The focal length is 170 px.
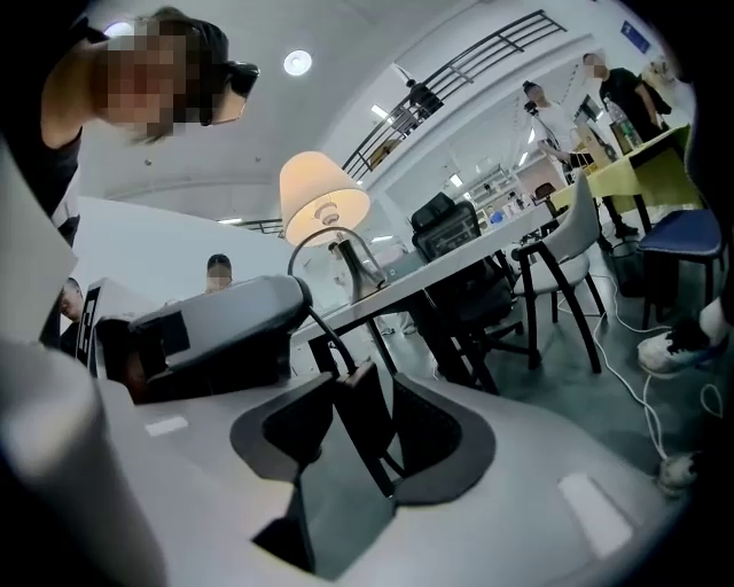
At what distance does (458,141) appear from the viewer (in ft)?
7.554

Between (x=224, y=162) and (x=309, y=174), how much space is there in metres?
5.663

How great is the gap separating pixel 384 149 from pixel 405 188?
932mm

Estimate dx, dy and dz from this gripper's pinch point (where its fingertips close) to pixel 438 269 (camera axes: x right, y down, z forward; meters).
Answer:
(0.072, -0.070, 0.036)

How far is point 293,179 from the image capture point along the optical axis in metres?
0.312

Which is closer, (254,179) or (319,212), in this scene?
(319,212)

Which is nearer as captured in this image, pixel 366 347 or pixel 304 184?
pixel 304 184

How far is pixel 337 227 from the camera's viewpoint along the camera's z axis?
388 millimetres

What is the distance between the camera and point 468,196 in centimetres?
262.5

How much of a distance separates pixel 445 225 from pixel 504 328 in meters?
0.814

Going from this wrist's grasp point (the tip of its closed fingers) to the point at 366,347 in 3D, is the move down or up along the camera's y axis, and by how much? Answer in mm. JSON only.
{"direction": "down", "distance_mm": 728}

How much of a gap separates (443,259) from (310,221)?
351mm

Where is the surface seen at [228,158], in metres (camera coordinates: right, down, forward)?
(-3.575, -3.491, 3.255)

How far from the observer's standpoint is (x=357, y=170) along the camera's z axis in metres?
3.564

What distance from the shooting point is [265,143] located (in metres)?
3.379

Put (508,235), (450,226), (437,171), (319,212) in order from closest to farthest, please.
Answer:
(508,235) < (319,212) < (450,226) < (437,171)

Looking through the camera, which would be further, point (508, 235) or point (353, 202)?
point (353, 202)

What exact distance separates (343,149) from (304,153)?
5543 mm

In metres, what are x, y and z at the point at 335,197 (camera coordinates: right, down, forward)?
(-0.062, -0.207, 0.361)

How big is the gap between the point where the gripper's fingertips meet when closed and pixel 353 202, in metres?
0.374

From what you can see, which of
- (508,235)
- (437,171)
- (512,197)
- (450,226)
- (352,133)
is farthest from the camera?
(352,133)

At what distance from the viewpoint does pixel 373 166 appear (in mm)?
3237

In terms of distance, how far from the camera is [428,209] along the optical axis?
1197mm

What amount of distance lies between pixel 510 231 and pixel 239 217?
718.3cm

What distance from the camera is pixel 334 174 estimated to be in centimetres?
30.9

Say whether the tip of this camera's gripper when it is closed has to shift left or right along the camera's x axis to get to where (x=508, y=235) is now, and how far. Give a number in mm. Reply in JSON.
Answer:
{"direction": "right", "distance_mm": 123}

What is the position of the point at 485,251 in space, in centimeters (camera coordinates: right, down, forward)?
(10.0, -3.1, 12.3)
